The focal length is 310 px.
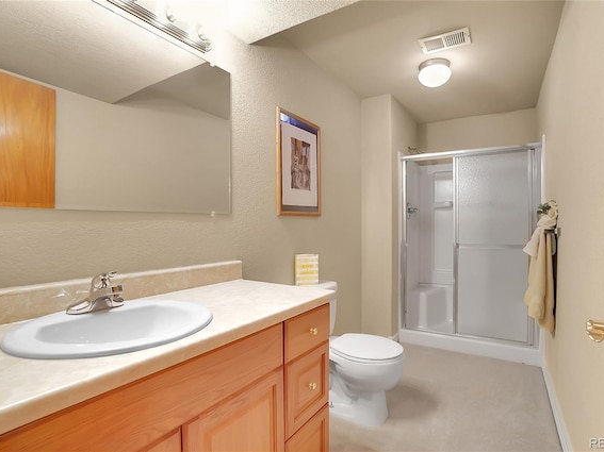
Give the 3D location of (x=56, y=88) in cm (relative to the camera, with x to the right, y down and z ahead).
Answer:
(-81, -46, 107)

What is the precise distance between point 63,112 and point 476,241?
10.2 ft

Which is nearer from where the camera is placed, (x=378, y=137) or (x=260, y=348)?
(x=260, y=348)

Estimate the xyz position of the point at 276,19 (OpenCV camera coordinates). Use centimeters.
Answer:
(-13, -104, 157)

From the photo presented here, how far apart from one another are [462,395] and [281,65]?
2.54 meters

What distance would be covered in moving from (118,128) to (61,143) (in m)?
0.21

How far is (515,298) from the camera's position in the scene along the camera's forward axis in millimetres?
2727

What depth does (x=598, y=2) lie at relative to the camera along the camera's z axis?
43.0 inches

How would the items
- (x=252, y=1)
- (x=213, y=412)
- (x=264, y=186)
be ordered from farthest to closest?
1. (x=264, y=186)
2. (x=252, y=1)
3. (x=213, y=412)

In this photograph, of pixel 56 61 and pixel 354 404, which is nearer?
pixel 56 61

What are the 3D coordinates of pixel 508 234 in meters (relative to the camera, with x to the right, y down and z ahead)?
(1.90, 0.08, 2.75)

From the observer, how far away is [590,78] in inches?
46.6

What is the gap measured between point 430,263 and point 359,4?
113 inches

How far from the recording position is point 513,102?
3059mm

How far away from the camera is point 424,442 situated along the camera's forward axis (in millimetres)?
1642

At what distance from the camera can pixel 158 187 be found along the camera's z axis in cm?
136

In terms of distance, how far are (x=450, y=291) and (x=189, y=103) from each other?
312 centimetres

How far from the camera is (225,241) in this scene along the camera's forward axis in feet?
5.40

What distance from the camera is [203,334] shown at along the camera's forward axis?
816 mm

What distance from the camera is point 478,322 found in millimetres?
2856

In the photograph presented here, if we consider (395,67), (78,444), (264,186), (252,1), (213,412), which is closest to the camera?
(78,444)

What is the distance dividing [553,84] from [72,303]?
2.90 metres

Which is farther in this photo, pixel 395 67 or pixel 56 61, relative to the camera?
pixel 395 67
